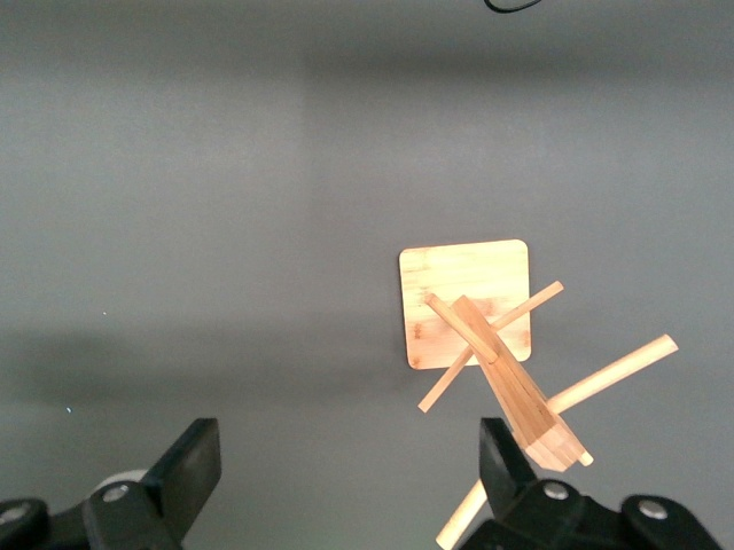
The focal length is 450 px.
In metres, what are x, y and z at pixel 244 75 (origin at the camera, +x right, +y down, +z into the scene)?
(-0.155, -0.249, 0.545)

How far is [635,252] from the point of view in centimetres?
56.5

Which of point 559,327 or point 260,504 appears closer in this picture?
point 559,327

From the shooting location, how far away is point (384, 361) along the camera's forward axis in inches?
23.66

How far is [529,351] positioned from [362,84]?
401 mm

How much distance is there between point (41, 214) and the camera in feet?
1.91

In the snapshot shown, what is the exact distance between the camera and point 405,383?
606 millimetres

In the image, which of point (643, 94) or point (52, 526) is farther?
point (643, 94)

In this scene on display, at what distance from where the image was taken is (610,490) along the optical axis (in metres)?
0.62

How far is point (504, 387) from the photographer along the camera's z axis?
1.029 feet

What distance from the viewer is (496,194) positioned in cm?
55.9

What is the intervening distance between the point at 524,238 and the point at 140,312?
1.708 feet

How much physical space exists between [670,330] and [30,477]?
3.041 ft

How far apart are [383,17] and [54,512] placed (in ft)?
2.68

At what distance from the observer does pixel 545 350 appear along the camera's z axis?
59.1 centimetres

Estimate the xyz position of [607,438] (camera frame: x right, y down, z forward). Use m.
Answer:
(0.328, 0.224, 0.610)

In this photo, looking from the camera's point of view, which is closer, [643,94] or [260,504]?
[643,94]

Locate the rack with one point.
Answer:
[470,320]
